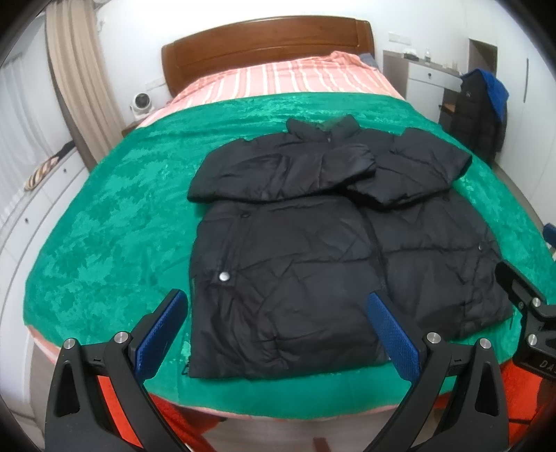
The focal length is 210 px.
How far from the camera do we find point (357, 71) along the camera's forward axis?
1.271 meters

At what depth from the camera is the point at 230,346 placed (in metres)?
0.217

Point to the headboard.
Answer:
(267,41)

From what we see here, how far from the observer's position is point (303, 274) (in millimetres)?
246

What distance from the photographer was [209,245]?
1.023 ft

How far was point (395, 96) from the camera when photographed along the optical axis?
1.039 m

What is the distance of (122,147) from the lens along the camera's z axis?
2.801 ft

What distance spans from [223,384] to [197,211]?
32.0 centimetres

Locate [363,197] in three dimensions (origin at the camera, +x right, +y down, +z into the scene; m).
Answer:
(0.133, -0.050, 0.309)

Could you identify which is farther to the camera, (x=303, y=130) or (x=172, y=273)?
(x=303, y=130)

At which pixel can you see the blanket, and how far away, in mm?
[114, 222], 426 mm

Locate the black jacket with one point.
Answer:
(312, 250)

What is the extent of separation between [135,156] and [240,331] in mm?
756

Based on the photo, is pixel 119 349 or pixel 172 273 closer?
pixel 119 349

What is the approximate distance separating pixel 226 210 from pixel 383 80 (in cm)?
164.5

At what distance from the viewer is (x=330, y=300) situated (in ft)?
0.735

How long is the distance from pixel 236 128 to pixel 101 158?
67.60 inches

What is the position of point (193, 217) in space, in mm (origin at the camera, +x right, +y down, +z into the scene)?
(-163, -25, 404)

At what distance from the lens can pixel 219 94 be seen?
1.165m

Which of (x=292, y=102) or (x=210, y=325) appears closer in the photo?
(x=210, y=325)
